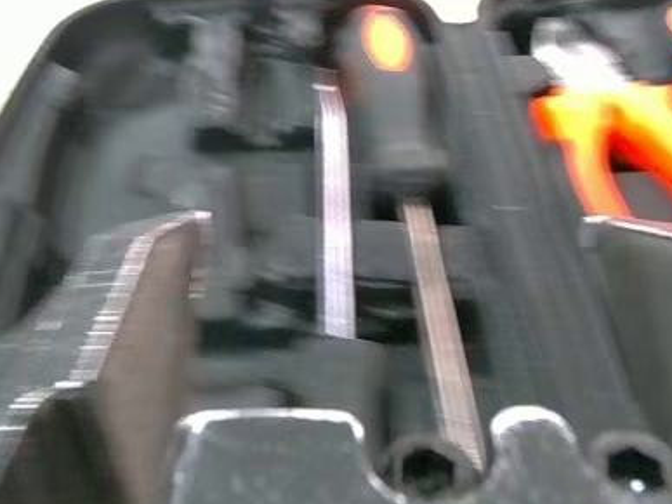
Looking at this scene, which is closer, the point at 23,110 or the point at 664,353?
the point at 664,353

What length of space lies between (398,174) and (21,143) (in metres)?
0.110

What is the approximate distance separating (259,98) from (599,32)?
12.8 cm

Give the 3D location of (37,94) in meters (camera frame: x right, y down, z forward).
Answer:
(-0.094, -0.050, 0.217)

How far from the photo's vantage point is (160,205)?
0.210 metres

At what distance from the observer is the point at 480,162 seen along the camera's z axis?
0.194 meters

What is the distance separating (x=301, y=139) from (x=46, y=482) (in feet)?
0.557

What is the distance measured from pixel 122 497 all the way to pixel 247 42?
199 millimetres

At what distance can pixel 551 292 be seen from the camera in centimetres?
16.5

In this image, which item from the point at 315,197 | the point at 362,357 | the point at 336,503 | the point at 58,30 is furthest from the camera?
the point at 58,30

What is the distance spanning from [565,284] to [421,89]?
0.273ft

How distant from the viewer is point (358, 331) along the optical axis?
0.558 feet

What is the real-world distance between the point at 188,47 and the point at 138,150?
4.7 cm

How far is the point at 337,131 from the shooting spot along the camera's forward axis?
21.1 cm

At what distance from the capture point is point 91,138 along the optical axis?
229mm

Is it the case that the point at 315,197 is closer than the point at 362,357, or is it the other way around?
the point at 362,357

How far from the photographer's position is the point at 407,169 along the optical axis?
194 mm

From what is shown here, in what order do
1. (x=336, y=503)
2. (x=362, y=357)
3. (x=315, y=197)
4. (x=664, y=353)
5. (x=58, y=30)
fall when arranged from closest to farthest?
1. (x=336, y=503)
2. (x=664, y=353)
3. (x=362, y=357)
4. (x=315, y=197)
5. (x=58, y=30)

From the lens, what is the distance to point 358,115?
21.2 cm

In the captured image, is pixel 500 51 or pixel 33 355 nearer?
pixel 33 355

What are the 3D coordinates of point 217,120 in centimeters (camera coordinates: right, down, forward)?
(-3.7, -4.2, 21.9)

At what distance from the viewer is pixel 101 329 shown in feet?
0.225

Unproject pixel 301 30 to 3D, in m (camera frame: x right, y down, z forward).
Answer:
(-0.012, -0.081, 0.247)
